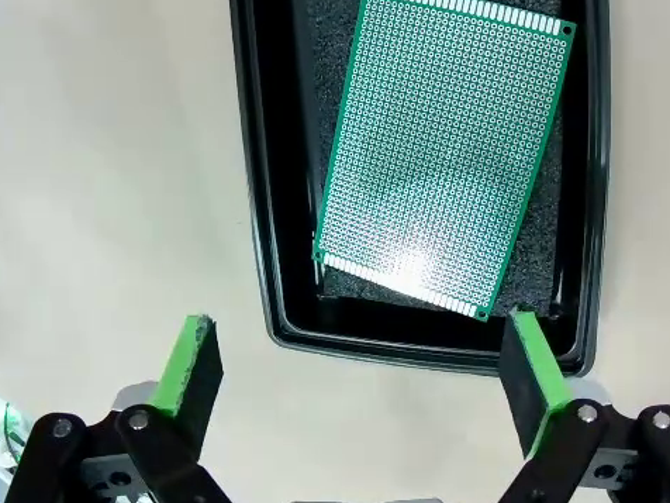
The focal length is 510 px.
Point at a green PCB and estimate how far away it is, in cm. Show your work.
Location: (444, 145)
Edges: (337, 127), (536, 172)
Size in the image = sqrt((536 - 337)**2 + (172 - 127)**2) = 204 px
Actual size ~ 7.9 cm
Depth = focal length * actual size / size in the image = 510 * 7.9 / 204 = 19.8 cm
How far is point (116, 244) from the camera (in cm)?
28.6
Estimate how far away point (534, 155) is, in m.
0.177
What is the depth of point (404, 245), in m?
0.204
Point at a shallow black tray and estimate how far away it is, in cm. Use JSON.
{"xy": [254, 119], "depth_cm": 19.8}
